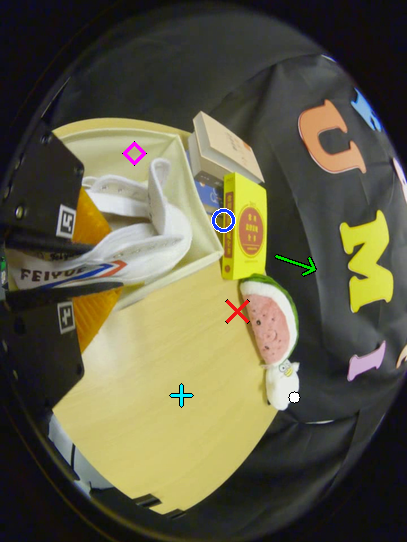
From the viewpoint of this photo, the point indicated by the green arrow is 56.2 centimetres away.
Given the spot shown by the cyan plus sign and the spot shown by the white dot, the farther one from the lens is the spot shown by the white dot.
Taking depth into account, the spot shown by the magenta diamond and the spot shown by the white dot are 122.5 centimetres apart.
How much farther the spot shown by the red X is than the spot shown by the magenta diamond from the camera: 27.0 centimetres.
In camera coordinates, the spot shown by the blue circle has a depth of 43.4 centimetres.
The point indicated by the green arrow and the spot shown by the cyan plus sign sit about 64.5 centimetres from each other.
